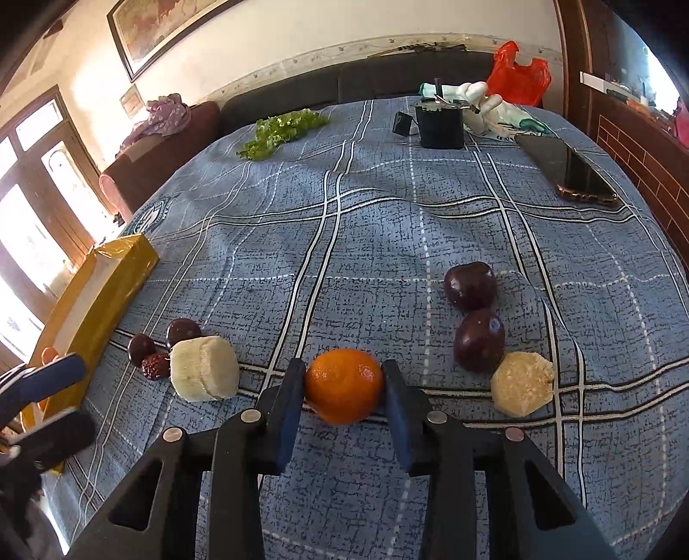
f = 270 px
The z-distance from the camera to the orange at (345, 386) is 4 in.
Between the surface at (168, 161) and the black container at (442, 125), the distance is 60 in.
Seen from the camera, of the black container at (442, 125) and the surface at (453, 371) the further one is the black container at (442, 125).
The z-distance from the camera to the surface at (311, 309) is 6 in.
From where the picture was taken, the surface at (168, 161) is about 44 in away.
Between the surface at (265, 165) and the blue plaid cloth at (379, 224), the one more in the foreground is the blue plaid cloth at (379, 224).
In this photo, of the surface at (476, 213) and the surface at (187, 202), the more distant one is the surface at (187, 202).
